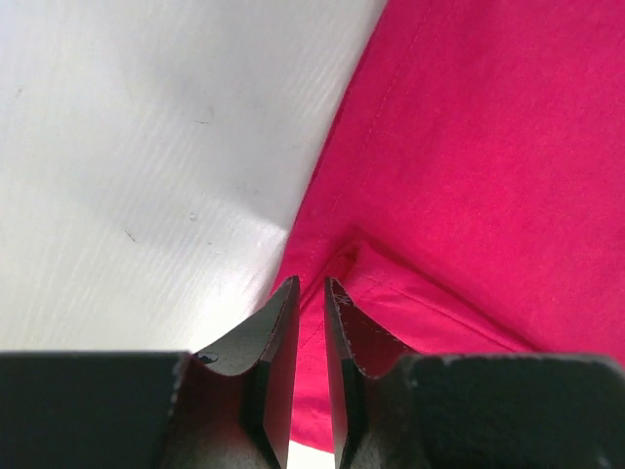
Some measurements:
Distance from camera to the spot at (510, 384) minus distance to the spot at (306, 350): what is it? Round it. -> Looks like -16 cm.
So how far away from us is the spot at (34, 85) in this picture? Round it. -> Roughly 13 cm.
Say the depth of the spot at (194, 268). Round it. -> That's 17 cm.
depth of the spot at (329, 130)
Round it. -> The camera is 14 cm from the spot at (329, 130).
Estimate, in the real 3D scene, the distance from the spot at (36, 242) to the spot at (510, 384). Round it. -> I'd say 20 cm.
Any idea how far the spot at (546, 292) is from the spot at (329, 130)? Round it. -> Estimated: 13 cm.
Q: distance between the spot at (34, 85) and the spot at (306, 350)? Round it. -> My estimate is 16 cm.
